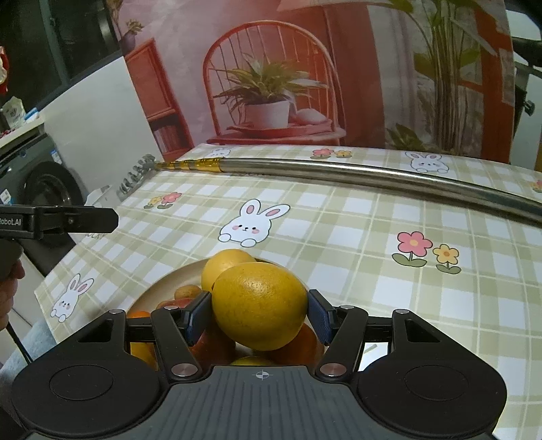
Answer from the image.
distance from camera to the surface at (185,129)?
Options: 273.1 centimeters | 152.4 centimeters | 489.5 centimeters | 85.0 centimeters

85.0 centimeters

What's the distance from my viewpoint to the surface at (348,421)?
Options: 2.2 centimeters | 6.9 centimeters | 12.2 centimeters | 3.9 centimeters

3.9 centimeters

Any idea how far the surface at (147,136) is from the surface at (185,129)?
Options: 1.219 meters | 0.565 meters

0.565 meters

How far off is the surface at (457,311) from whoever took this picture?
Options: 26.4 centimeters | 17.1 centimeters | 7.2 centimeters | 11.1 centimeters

17.1 centimeters

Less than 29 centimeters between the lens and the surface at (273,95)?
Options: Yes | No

No

